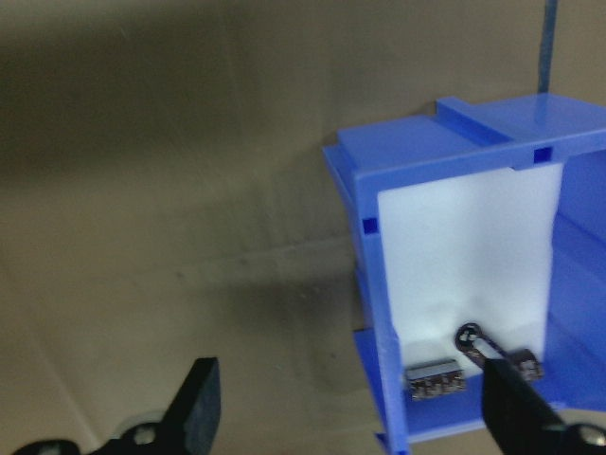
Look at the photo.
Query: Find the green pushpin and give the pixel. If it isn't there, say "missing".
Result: missing
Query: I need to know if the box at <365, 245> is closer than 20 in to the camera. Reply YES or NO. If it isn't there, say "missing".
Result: YES
